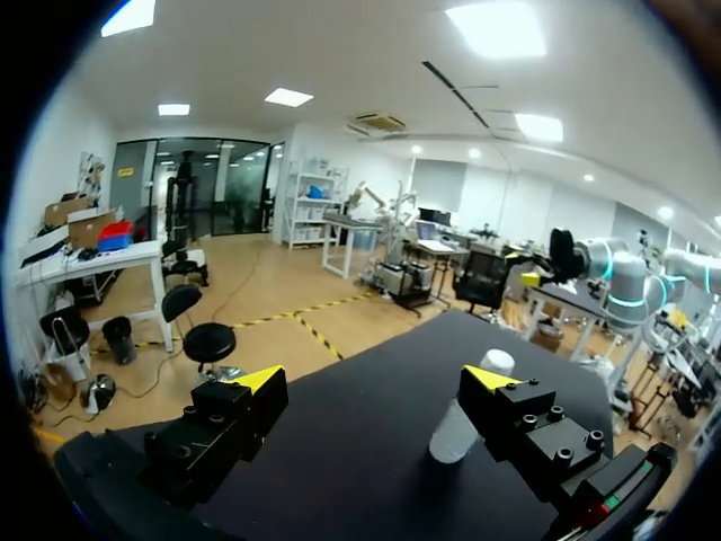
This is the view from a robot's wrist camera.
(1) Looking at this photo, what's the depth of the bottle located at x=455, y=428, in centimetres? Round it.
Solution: The distance between the lens and the bottle located at x=455, y=428 is 26 centimetres.
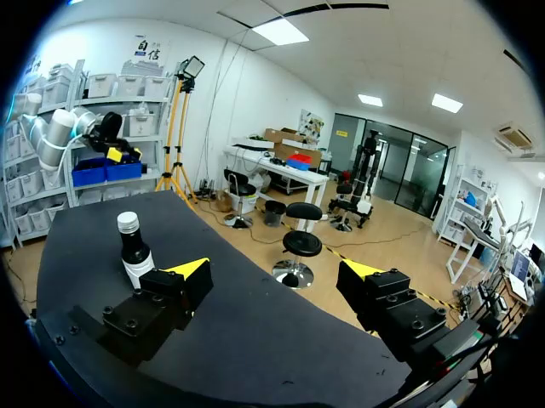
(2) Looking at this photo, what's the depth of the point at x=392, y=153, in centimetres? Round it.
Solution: The distance between the lens and the point at x=392, y=153 is 420 centimetres.
